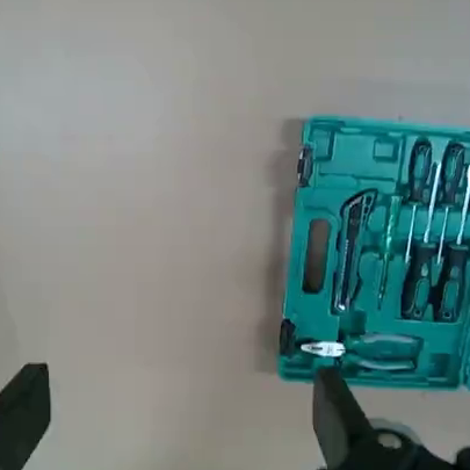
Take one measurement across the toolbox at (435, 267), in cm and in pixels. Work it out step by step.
Actual size ≈ 35.1 cm
Edge pixels: (427, 387), (445, 128)
Apparent size = √((445 − 427)² + (387 − 128)²) = 260 px
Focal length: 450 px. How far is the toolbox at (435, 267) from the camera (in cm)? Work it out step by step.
Depth = focal length × actual size / apparent size = 450 × 35.1 / 260 = 60.8 cm
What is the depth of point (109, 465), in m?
0.67
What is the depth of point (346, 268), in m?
0.59
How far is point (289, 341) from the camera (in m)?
0.60
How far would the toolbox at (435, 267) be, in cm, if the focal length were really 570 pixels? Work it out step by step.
Depth = focal length × actual size / apparent size = 570 × 35.1 / 260 = 77.0 cm
